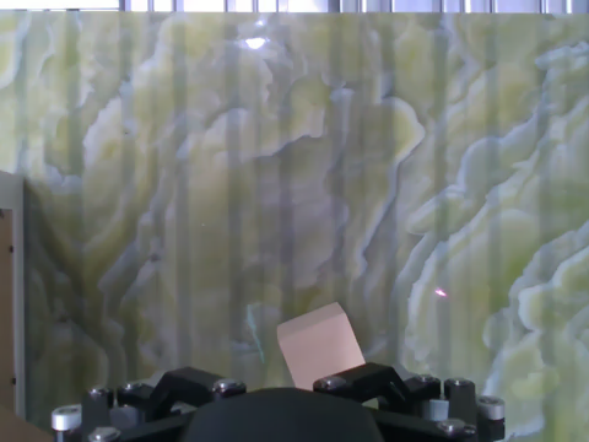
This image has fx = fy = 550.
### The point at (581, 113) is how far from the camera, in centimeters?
42.9 cm

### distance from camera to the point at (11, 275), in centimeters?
38.8 cm

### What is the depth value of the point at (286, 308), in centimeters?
42.5 cm

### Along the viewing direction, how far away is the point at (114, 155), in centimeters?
42.1 cm

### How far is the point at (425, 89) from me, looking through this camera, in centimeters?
42.6 cm

